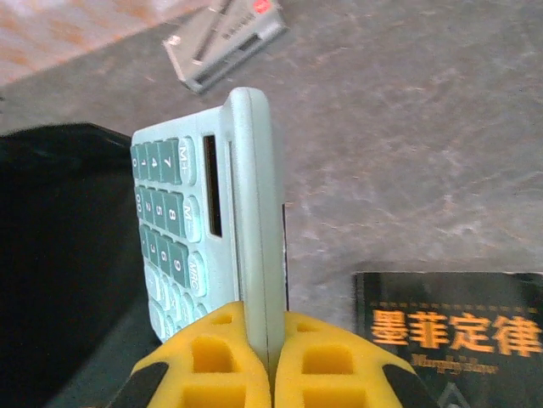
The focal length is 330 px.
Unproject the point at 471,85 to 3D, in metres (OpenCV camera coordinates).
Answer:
(0.192, -0.113, 0.320)

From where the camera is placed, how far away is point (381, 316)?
28.7 cm

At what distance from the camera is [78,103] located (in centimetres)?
55.0

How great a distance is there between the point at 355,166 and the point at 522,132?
0.149 meters

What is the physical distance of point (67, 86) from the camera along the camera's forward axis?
0.574 meters

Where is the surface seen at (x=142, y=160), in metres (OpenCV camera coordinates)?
(-0.067, -0.021, 0.168)

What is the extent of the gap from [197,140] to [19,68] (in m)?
0.732

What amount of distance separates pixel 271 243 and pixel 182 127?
70 mm

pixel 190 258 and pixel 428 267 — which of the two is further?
pixel 428 267

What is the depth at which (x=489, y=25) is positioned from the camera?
1.077 feet

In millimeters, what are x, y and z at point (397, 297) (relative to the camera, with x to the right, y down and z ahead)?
(106, 83, 285)

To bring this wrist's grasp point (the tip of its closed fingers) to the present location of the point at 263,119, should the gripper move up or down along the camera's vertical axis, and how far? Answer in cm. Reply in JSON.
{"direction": "up", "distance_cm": 5.3}

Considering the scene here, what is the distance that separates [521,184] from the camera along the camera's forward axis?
28.4 centimetres

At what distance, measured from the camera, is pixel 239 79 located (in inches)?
16.97

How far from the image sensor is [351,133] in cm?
35.5

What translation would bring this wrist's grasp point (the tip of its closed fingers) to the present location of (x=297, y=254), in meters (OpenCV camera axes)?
(0.023, 0.020, 0.250)

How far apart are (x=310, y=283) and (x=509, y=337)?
0.544 feet

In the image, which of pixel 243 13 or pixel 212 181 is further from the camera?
pixel 243 13

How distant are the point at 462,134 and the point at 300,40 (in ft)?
0.731

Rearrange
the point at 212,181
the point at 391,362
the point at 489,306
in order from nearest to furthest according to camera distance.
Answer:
1. the point at 391,362
2. the point at 212,181
3. the point at 489,306

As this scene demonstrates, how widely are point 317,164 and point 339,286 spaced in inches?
5.11

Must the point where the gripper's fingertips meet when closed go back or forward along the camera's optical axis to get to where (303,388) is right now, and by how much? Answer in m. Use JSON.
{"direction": "back", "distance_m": 0.036}

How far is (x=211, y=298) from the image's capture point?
115mm

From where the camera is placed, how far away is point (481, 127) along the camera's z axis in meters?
0.308

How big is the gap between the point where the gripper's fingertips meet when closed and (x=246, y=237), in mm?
36

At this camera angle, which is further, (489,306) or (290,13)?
(290,13)

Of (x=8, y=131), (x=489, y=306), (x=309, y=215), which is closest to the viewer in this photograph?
(x=489, y=306)
